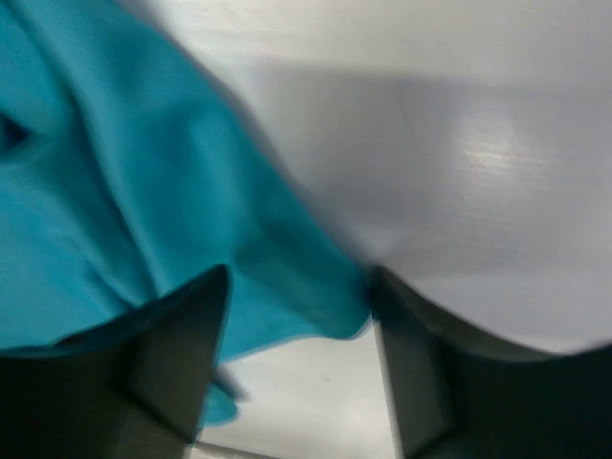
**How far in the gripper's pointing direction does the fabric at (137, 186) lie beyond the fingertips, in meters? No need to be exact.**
Around 0.01 meters forward.

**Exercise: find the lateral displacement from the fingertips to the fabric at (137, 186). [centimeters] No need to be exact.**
Just about 5 centimeters to the left.

